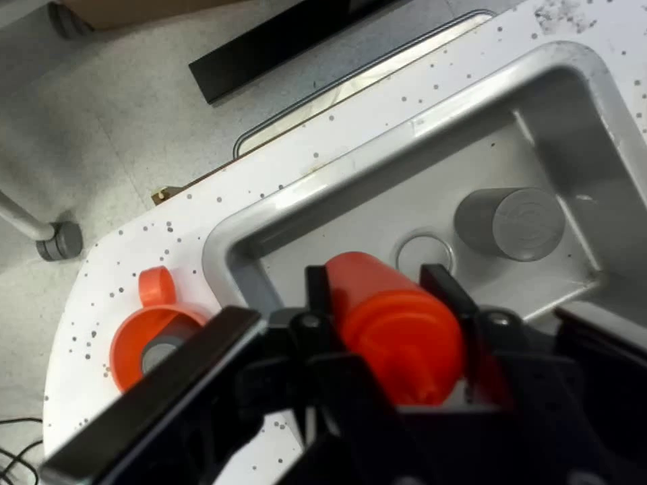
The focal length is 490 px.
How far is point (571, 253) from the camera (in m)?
0.346
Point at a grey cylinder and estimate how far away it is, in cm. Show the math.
Location: (508, 221)
Edges: (454, 224), (564, 224)
Span in the image = 564 - 454 = 110 px
Real span: about 7.1 cm
Depth = focal length * real span / span in the image = 490 * 7.1 / 110 = 31.6 cm
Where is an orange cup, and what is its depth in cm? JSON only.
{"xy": [160, 312], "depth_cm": 25.5}
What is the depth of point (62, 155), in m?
0.850
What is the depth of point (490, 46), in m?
0.281
